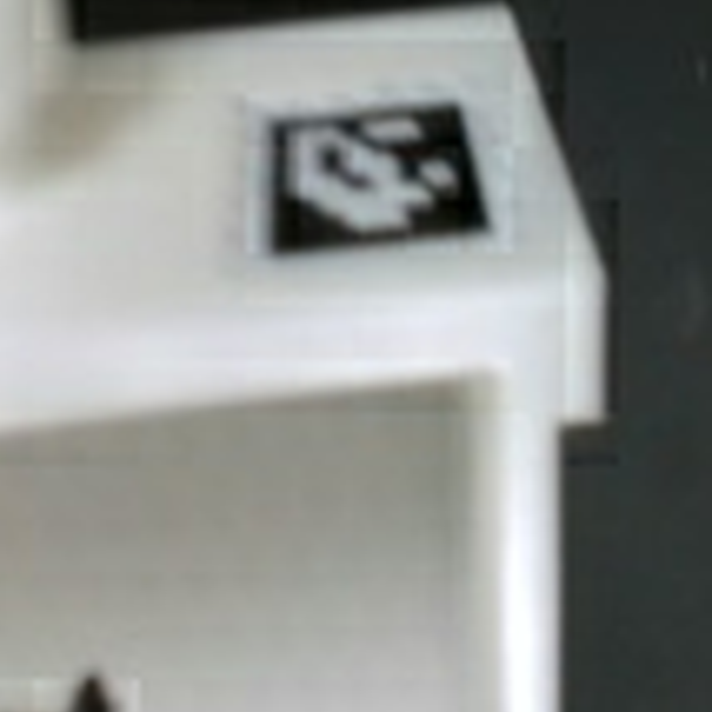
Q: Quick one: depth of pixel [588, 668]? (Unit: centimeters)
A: 21.7 cm
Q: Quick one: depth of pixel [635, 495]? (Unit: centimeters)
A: 20.6 cm
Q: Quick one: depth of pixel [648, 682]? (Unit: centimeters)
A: 21.9 cm
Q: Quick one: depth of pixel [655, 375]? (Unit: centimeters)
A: 19.9 cm
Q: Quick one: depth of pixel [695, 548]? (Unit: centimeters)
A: 21.0 cm
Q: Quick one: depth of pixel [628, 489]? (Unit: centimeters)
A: 20.6 cm
